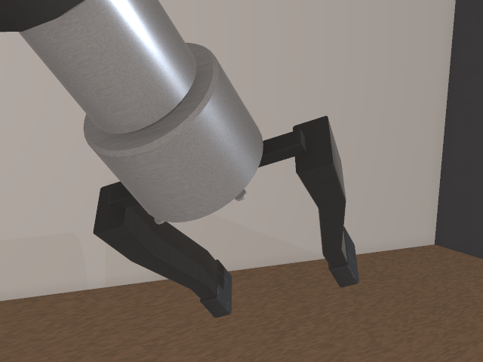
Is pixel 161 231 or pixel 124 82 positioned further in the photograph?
pixel 161 231

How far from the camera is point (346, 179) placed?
449.1 cm

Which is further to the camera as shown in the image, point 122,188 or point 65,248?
point 65,248

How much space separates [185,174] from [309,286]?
3712mm

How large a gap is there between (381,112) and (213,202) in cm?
440.2

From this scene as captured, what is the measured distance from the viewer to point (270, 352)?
2.982 m

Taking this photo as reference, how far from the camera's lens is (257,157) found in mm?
275

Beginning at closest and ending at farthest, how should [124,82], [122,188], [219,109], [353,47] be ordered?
[124,82] → [219,109] → [122,188] → [353,47]

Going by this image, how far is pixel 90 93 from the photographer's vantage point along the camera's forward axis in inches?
9.24

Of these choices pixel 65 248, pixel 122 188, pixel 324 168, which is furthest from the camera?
pixel 65 248

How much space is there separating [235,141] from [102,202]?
0.265ft

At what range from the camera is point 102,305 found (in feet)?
11.387

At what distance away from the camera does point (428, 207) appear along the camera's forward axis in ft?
16.114

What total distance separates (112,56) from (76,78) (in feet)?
0.048

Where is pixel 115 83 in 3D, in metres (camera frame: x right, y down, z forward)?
(-0.040, -0.031, 0.231)

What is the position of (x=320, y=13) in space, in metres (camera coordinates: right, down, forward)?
(0.454, -0.962, 4.191)

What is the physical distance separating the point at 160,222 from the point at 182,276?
56mm

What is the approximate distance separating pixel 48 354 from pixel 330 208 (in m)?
2.772

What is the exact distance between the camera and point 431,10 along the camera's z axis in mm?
4647

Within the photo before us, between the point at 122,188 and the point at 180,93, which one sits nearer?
the point at 180,93

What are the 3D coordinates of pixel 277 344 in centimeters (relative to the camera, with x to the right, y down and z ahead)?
(15.1, 68.9, 307.4)

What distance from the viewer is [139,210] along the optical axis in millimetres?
316

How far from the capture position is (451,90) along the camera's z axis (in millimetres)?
4809
